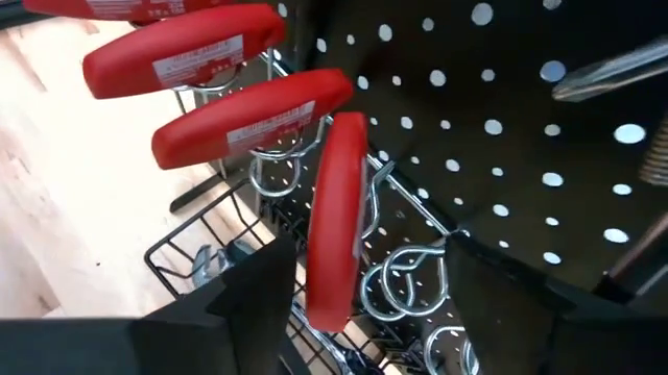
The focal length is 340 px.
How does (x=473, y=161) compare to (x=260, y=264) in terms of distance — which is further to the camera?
(x=473, y=161)

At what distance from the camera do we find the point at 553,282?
0.229 ft

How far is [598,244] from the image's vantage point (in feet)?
0.356

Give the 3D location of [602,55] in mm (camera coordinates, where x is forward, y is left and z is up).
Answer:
(81, -64, 32)

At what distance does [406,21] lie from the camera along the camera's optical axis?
0.112 m

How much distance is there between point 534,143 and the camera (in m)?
0.105

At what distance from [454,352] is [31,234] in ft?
1.270

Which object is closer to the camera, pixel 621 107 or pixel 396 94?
pixel 621 107

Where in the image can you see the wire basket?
(209, 259)

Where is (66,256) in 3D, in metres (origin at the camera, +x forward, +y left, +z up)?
(0.316, 0.260, -0.065)

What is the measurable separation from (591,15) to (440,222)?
0.095 meters

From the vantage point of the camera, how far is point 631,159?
3.52 inches

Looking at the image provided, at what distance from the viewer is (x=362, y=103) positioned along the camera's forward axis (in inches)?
5.88

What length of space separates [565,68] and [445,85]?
3.6cm

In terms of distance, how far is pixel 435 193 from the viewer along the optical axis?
0.488ft

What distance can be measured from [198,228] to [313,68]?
0.263 metres

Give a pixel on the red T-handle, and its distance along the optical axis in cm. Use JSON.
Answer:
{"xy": [334, 259], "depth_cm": 9.6}

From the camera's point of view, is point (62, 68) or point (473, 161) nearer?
point (473, 161)

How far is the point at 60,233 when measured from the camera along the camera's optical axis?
0.323 metres
